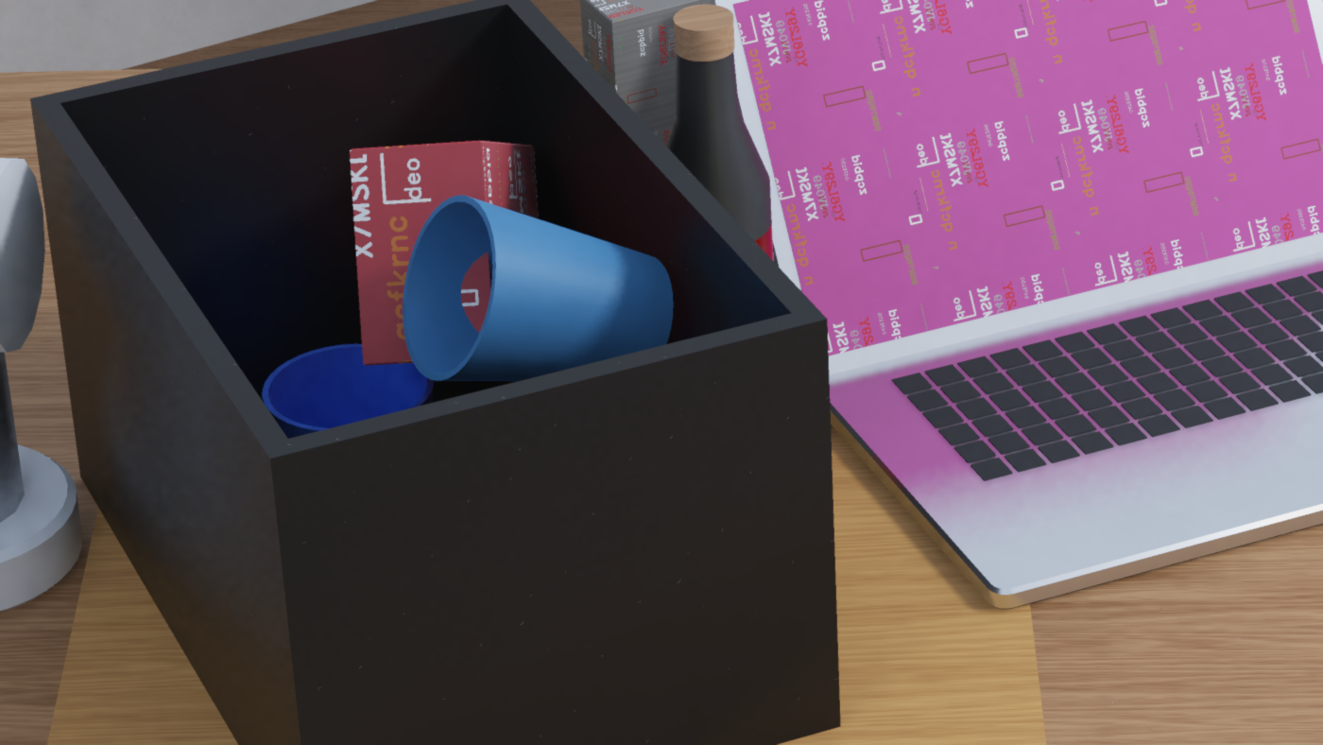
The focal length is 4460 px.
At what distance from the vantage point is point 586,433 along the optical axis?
1953 mm

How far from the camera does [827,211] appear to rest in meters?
2.346

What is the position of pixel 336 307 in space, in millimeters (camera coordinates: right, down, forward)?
(-168, -34, 2312)

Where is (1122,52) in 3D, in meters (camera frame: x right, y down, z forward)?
(0.248, -0.172, 2.402)

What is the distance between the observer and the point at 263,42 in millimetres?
4731

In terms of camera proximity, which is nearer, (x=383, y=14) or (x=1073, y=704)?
(x=1073, y=704)

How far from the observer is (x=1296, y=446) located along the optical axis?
225.9 cm

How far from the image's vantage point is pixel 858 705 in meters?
2.101

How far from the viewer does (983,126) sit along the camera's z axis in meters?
2.375

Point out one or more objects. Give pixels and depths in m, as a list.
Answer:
- cup (532,297): 2.042 m

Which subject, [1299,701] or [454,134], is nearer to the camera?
[1299,701]

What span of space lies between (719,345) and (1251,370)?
1.519 feet

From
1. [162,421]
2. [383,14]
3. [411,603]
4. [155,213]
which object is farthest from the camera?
[383,14]

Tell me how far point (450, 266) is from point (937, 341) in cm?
35.6

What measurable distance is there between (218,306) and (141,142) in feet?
0.350

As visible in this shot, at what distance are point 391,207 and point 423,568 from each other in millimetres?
231

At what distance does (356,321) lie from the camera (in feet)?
7.613

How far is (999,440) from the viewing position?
7.468 feet
